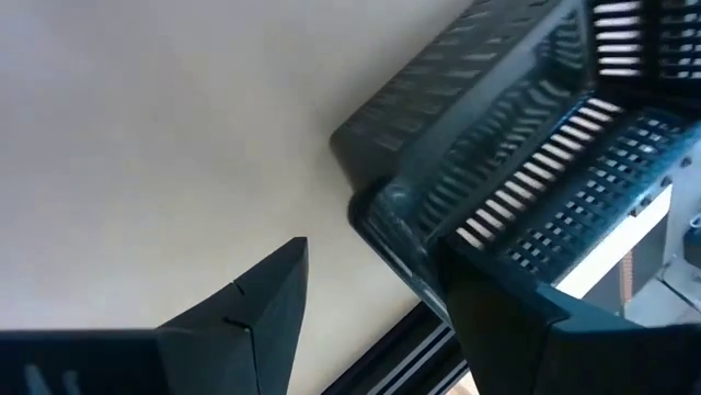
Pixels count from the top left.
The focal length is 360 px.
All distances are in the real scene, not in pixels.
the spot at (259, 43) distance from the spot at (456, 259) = 8.7 cm
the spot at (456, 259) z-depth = 9.5 cm
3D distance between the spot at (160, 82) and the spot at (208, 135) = 2.0 cm
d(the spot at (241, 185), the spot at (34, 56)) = 6.4 cm
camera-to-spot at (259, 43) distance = 11.0 cm
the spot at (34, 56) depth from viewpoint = 8.7 cm
